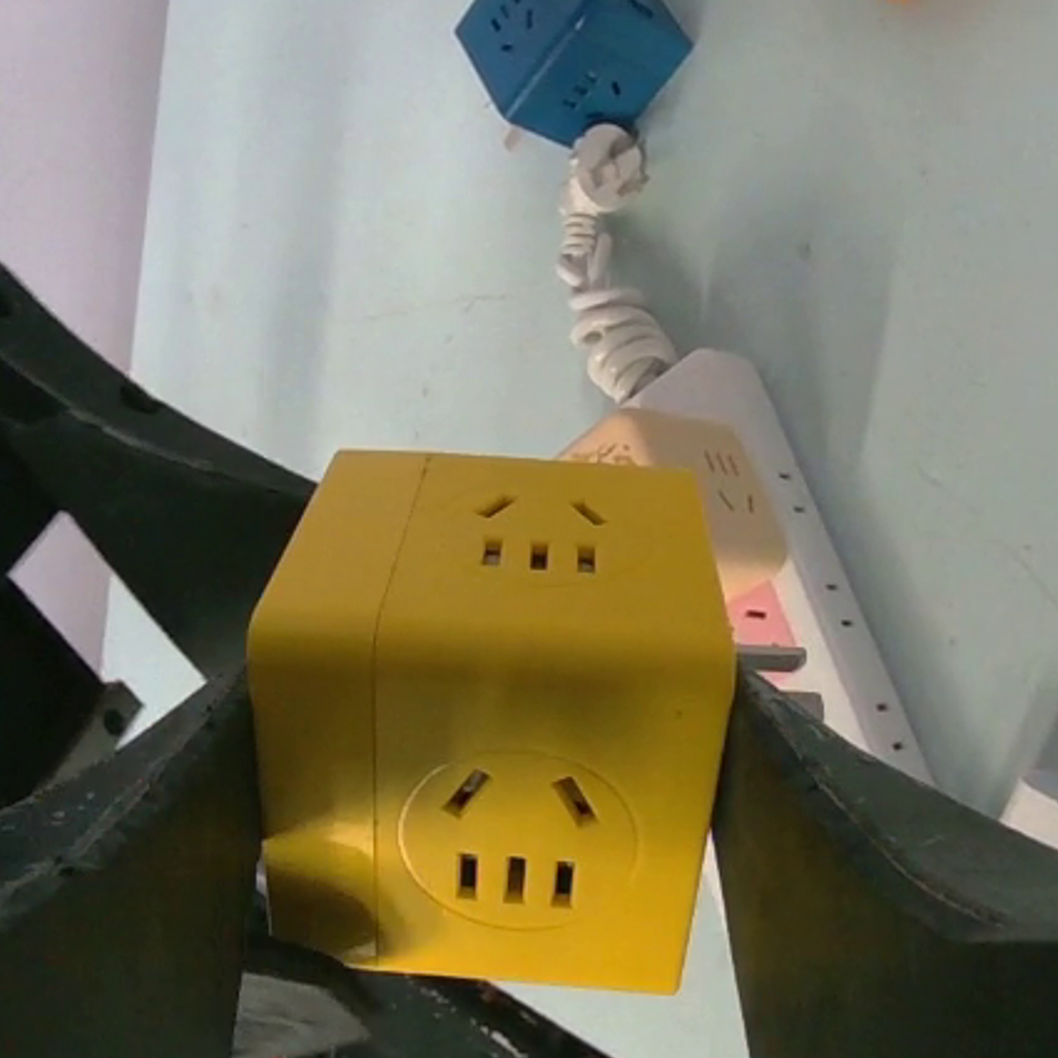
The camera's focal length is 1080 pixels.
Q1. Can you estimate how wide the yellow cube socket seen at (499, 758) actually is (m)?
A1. 0.057 m

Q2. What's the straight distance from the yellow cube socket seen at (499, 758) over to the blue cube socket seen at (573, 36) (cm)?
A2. 34.3 cm

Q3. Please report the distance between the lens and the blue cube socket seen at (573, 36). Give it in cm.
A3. 39.4 cm

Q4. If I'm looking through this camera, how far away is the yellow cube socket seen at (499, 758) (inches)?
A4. 5.1 in

